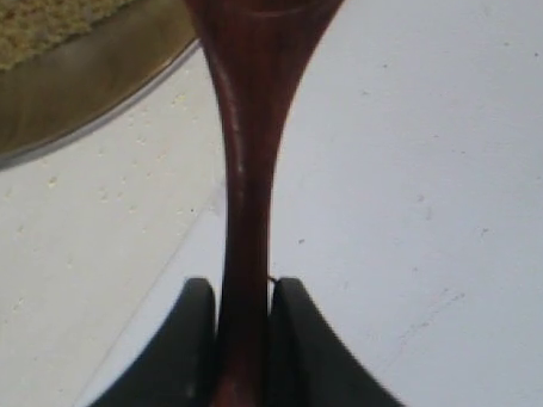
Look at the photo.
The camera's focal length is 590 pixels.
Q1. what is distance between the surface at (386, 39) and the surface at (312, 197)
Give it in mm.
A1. Around 104 millimetres.

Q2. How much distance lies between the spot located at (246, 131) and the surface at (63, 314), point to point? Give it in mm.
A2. Around 258 millimetres.

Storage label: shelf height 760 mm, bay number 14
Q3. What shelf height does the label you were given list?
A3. 760 mm

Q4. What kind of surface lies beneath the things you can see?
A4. A pale, speckled flat surface

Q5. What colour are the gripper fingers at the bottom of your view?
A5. The gripper fingers are dark grey or black.

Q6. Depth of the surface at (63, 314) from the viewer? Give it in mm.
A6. Around 321 millimetres.

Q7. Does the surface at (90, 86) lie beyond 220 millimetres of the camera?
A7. No.

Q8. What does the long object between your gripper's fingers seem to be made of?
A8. It looks like it is made of smooth, polished wood.

